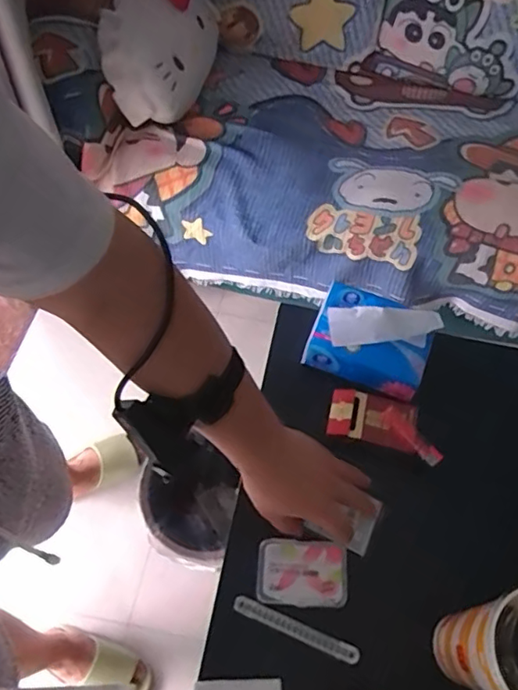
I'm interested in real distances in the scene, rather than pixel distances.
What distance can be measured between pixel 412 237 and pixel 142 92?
2.189 feet

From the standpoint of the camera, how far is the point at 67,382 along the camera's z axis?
131.8 centimetres

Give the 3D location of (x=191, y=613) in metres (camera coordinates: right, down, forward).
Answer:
(-0.144, 0.577, 1.187)

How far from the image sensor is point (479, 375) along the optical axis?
0.793 meters

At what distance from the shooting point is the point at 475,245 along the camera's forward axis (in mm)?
1142

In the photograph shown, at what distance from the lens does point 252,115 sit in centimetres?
128.8

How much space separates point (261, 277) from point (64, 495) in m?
0.727

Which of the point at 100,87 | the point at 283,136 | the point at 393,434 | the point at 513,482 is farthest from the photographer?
the point at 283,136

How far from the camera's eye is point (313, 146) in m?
1.261

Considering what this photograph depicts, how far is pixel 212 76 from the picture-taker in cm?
142.2

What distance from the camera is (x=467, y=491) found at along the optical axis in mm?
810

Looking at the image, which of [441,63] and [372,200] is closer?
[372,200]

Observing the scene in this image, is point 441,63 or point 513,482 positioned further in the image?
point 441,63

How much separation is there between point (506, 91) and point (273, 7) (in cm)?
64.0

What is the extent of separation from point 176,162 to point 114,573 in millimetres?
925

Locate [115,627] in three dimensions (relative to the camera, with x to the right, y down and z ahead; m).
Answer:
(-0.302, 0.593, 1.166)

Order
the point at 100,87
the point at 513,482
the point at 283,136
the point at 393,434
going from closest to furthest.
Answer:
the point at 393,434 < the point at 513,482 < the point at 100,87 < the point at 283,136

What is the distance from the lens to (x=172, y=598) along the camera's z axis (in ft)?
3.944

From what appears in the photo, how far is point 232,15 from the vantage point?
4.516 ft

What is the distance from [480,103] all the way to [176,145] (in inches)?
31.67

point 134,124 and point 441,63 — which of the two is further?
point 441,63

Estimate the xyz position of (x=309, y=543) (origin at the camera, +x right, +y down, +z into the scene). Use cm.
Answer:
(5.1, 19.7, 54.2)

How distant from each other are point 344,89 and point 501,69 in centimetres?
39.9
